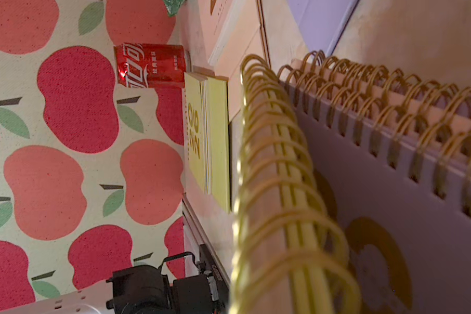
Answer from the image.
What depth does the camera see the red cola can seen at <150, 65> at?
About 55.6 centimetres
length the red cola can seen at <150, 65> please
About 10.9 centimetres
